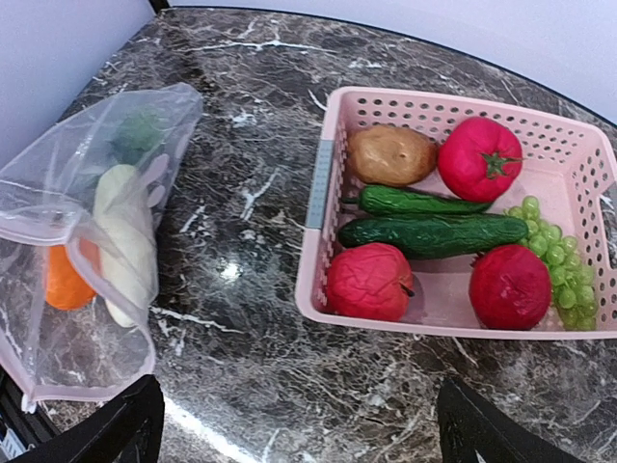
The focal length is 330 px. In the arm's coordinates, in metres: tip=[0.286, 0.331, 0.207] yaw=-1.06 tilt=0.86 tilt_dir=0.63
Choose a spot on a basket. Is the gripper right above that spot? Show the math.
Basket: at (433, 329)
Where the gripper would land: (331, 378)
Offset right in the image ≈ 0.072 m
Offset up in the image ≈ 0.030 m
Image right, in the arm's axes = (cos(yaw), sin(yaw)) = (cos(-1.06), sin(-1.06)) = (0.489, -0.872)
Image up, in the arm's axes = (-sin(yaw), cos(yaw)) = (0.872, 0.489)
Move = offset right × image right + offset up × image up = 0.072 × (0.489, -0.872) + 0.030 × (0.872, 0.489) = (0.061, -0.048) m
Target = tip + move = (0.286, 0.331) + (0.061, -0.048) = (0.347, 0.283) m
Distance to move = √(0.061² + (-0.048)²) = 0.078 m
Lined up (within 0.02 m)? 0.078 ≥ 0.02, so no
